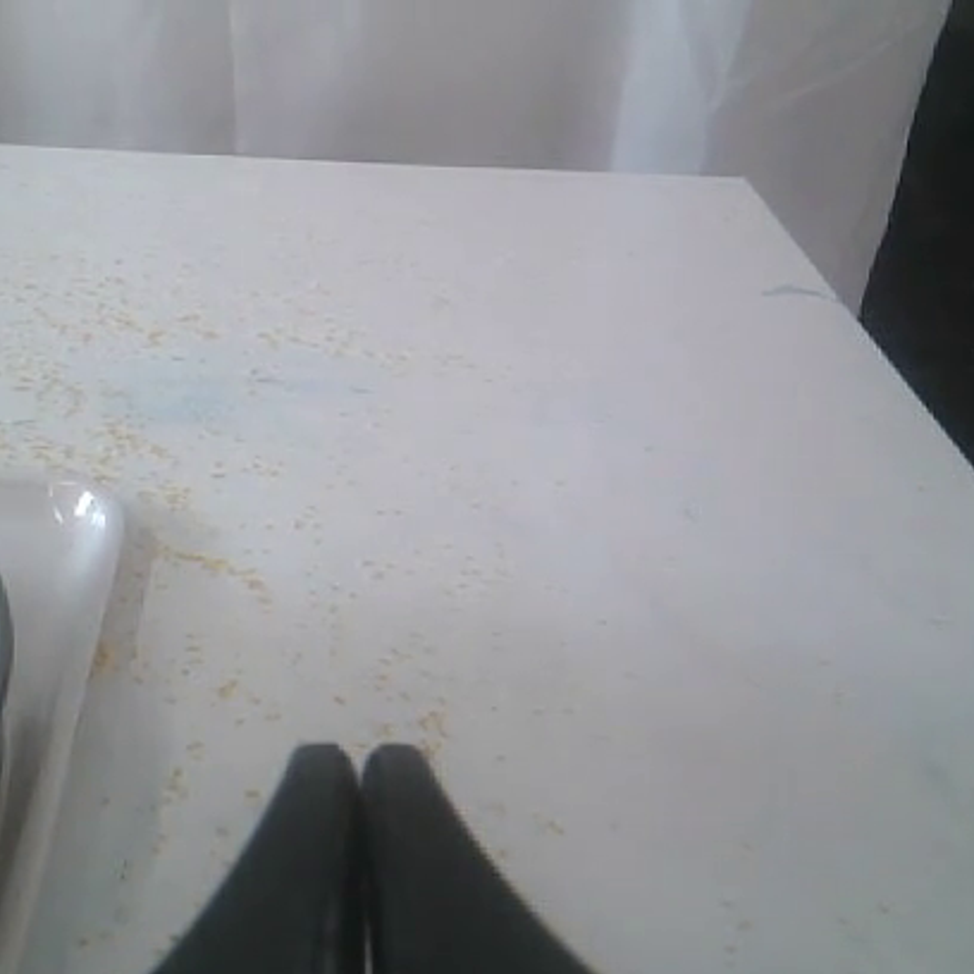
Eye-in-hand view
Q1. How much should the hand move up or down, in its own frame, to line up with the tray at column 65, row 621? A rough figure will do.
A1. Down by 3 inches.

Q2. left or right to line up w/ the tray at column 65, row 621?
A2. Left.

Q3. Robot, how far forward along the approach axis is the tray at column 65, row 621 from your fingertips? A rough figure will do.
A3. 9 inches.

